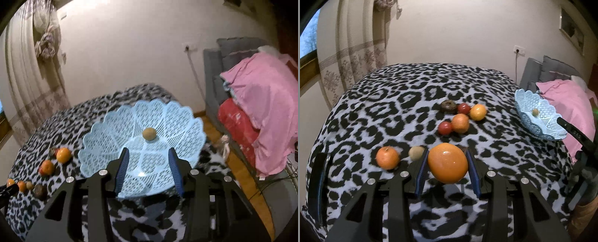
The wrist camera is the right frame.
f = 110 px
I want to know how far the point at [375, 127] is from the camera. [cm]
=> Approx. 22.1 cm.
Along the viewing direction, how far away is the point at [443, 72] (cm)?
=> Approx. 45.3 cm.
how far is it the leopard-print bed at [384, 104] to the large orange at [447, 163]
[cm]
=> Approx. 26.5 cm.
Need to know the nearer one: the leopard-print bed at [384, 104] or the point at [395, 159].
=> The point at [395, 159].
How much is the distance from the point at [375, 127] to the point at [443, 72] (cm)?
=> Approx. 35.3 cm.
